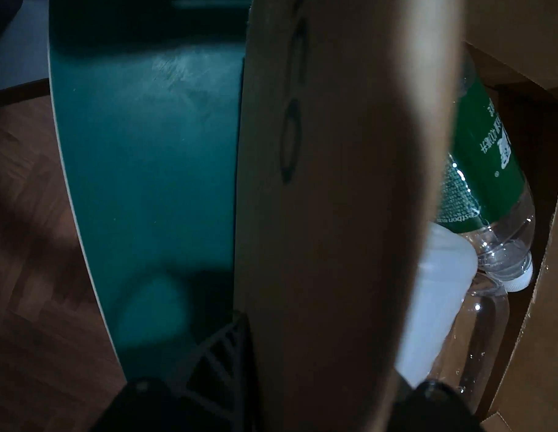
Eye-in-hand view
- Where along the depth axis is the point at x=62, y=321, counting from the camera?
[1] 131.0cm
[2] 89.6cm
[3] 61.2cm
- 2
- Find the distance between the point at x=78, y=96 and the camera.
[1] 17.3cm
[2] 9.6cm
- 1
- Measure how far the point at x=166, y=53 and the point at x=62, y=321 are from each other.
[1] 213.5cm
[2] 106.2cm
[3] 52.9cm
[4] 26.3cm
- 2
- Tell me how far into the scene the point at x=180, y=81 sits, measured from the camera.
[1] 19.0cm
[2] 12.6cm
- 1
- What distance is the point at x=165, y=337 from the camera at?
[1] 21.3cm
[2] 9.9cm
[3] 45.7cm
- 1
- Between the point at x=92, y=141 and the point at x=180, y=81, how far is it?
[1] 6.6cm
[2] 3.1cm
- 1
- What's the depth of the point at x=95, y=269 in this frame?
[1] 11.7cm
[2] 19.2cm
- 2
- Camera distance of the point at x=166, y=53?
[1] 11.7cm
[2] 7.5cm
[3] 18.5cm
- 3
